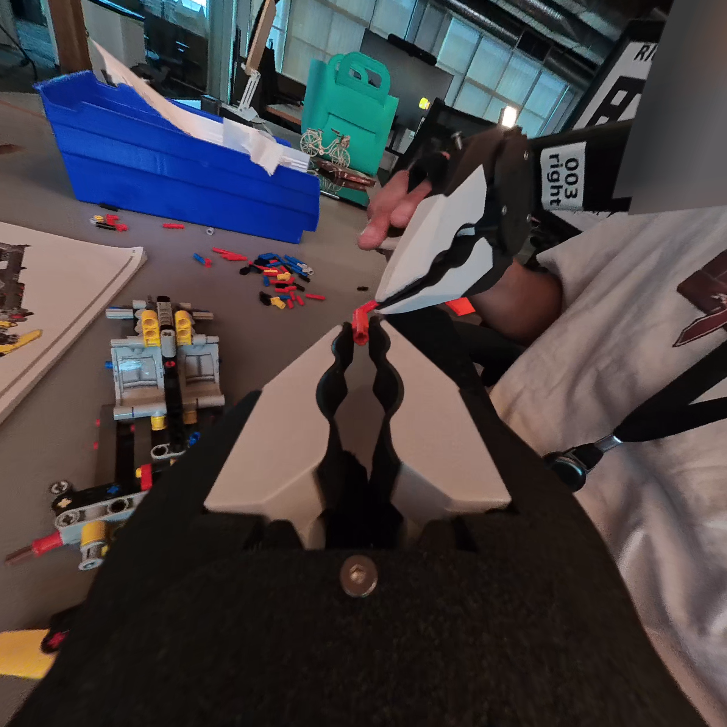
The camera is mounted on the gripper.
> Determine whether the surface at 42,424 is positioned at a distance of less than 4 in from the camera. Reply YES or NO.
NO.
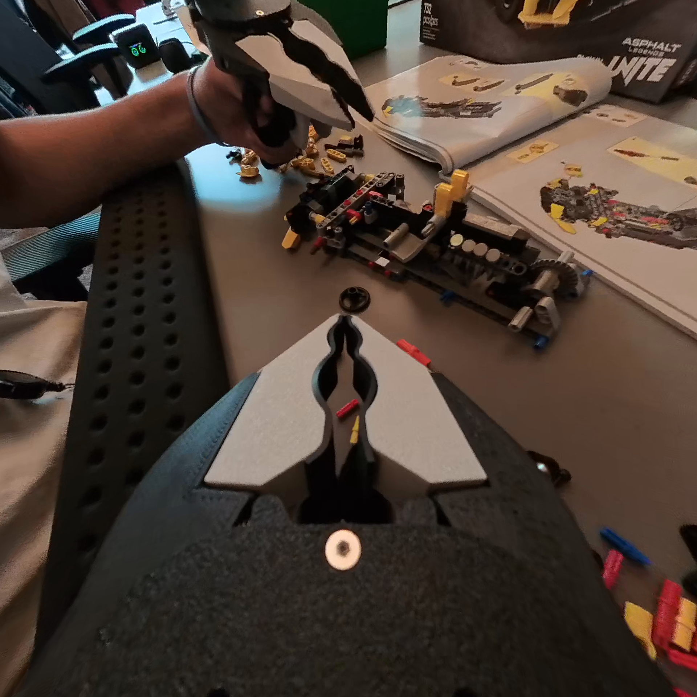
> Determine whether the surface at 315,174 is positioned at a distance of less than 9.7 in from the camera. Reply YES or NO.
NO.
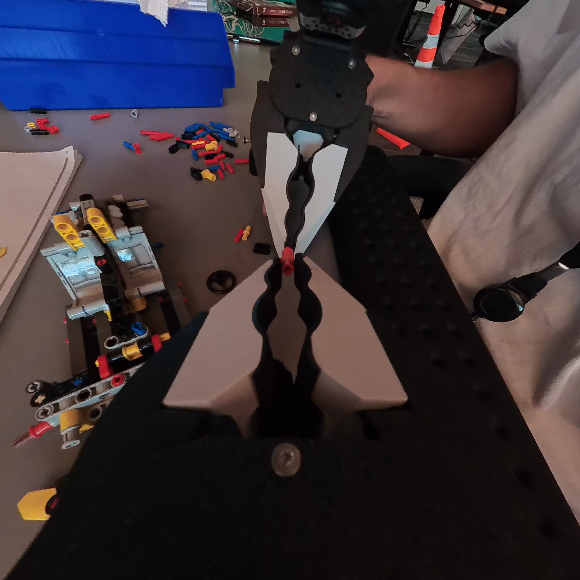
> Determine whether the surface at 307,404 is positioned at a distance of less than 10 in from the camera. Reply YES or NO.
YES.
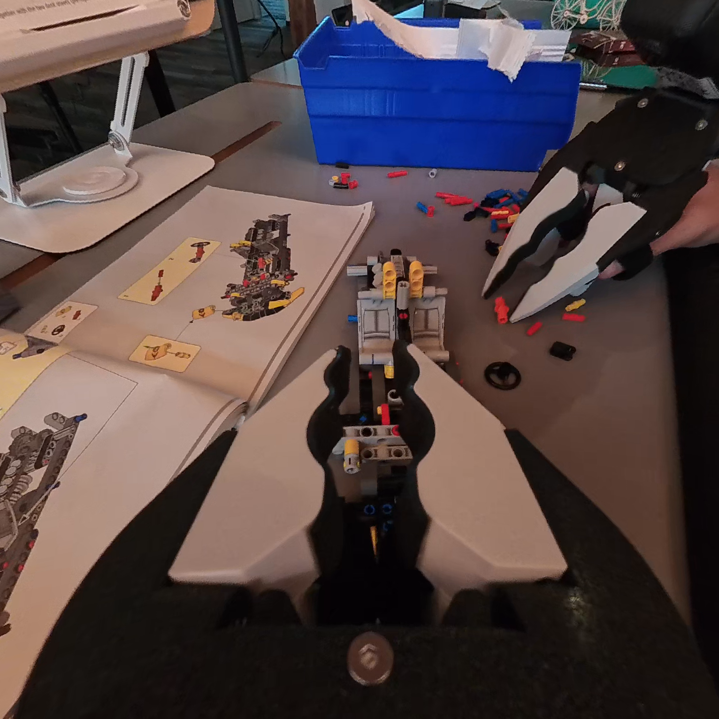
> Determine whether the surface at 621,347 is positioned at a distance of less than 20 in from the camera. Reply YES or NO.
YES.
